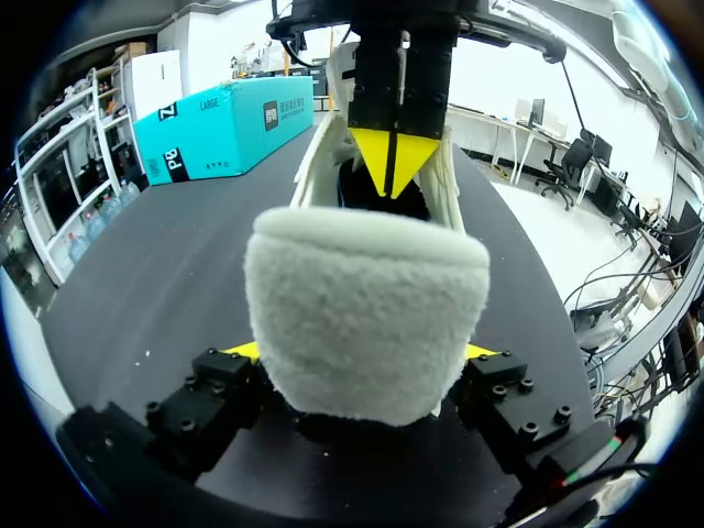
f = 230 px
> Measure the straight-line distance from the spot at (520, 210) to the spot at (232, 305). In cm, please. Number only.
241.7
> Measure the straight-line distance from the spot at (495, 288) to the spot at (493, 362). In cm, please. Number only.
12.4
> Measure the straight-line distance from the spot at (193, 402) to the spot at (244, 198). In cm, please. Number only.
27.1
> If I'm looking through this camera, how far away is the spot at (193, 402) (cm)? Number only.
4.6
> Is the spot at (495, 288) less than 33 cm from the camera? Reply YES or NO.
YES
